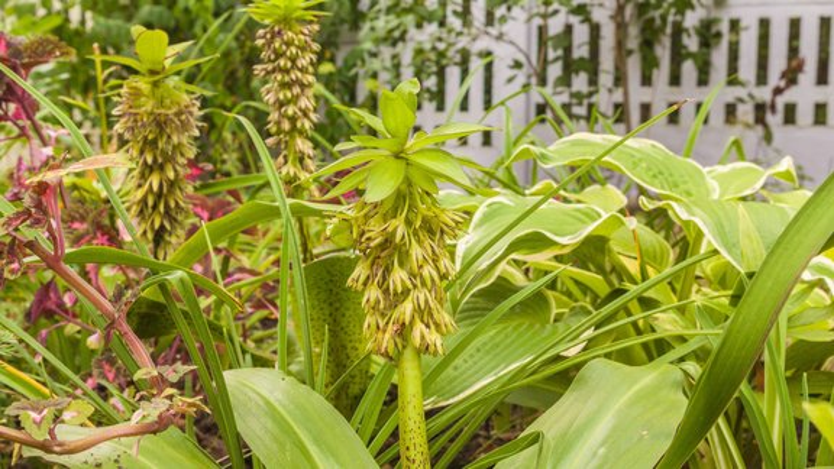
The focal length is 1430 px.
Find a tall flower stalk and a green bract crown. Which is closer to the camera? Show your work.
Tall flower stalk: at (157, 139), depth: about 97.7 cm
Green bract crown: at (398, 149), depth: about 75.7 cm
Compare the depths: 75.7 < 97.7
Closer to the camera: green bract crown
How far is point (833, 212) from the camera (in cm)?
71.3
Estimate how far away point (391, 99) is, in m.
0.738
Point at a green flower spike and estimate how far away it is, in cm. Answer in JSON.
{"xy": [401, 222], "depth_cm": 76.2}
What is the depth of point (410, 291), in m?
0.773
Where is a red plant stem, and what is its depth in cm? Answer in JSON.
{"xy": [100, 307], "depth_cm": 82.7}
